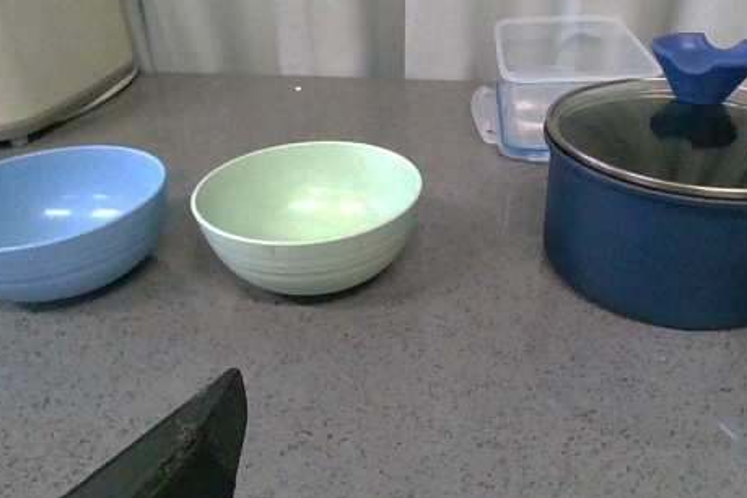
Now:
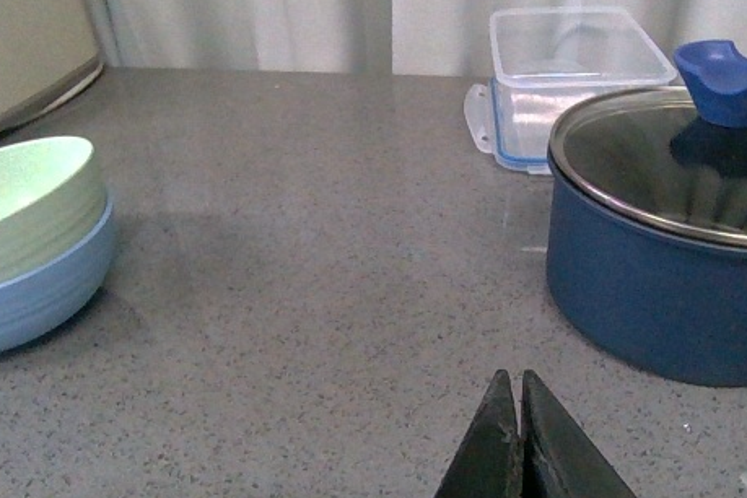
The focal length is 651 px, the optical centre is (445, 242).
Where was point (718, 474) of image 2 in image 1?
[688, 394]
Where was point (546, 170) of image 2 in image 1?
[544, 156]
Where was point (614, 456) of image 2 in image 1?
[599, 381]
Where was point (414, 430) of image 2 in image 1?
[427, 360]
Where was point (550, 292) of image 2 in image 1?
[547, 255]
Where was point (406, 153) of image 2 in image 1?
[417, 145]
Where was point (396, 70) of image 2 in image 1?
[408, 75]
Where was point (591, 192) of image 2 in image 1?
[581, 157]
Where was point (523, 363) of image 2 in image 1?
[522, 311]
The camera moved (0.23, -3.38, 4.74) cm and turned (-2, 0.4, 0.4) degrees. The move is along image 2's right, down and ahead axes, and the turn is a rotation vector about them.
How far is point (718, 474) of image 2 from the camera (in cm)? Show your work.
In image 1: (688, 394)
Lens distortion: small
Corrected for the turn = (688, 394) rotated by (2, -0.4, -0.4) degrees = (682, 368)
Parallax in y = 368 - 474 = -106 px
Pixels from centre = 368 - 242 = 126 px
Depth = (focal length * move down - pixels from centre * move ahead) / parallax = (651 * (-3.38) - 126 * 4.74) / (-106) = (-2200.38 - 597.24) / (-106) = -2797.62 / (-106) = 26.4 cm
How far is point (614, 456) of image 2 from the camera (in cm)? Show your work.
In image 1: (599, 381)
Lens distortion: small
Corrected for the turn = (599, 381) rotated by (2, -0.4, -0.4) degrees = (594, 356)
Parallax in y = 356 - 456 = -100 px
Pixels from centre = 356 - 242 = 114 px
Depth = (focal length * move down - pixels from centre * move ahead) / parallax = (651 * (-3.38) - 114 * 4.74) / (-100) = (-2200.38 - 540.36) / (-100) = -2740.74 / (-100) = 27.4 cm
